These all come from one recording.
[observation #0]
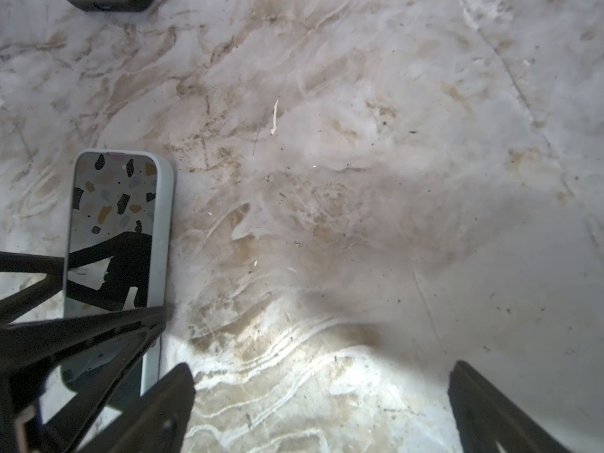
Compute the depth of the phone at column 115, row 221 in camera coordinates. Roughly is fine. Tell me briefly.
About 17 cm.
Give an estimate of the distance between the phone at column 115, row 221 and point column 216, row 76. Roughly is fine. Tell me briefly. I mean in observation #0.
Approximately 10 cm.
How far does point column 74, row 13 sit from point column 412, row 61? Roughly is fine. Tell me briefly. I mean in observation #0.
About 24 cm.
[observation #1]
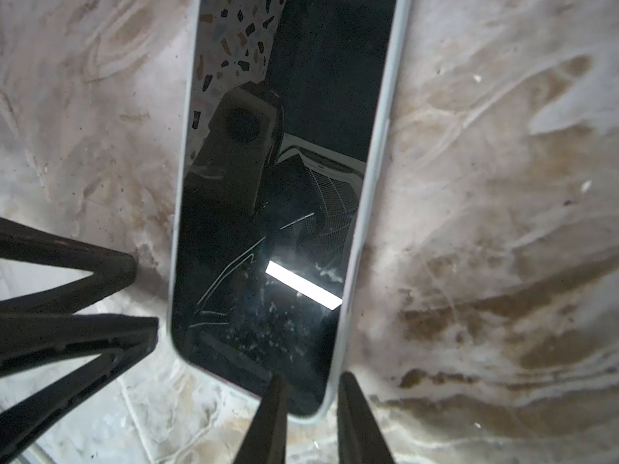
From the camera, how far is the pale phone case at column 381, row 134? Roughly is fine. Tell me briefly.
Maybe 10 cm.
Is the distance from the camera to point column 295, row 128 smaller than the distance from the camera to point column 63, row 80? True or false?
true
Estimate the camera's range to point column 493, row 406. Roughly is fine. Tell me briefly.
Looks like 10 cm.
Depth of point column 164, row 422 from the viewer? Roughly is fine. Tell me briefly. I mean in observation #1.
Approximately 16 cm.
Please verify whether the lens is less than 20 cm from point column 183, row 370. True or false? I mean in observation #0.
true
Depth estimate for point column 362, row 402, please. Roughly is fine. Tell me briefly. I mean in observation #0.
It's roughly 13 cm from the lens.
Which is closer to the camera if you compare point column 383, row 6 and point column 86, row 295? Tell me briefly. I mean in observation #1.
Should be point column 383, row 6.
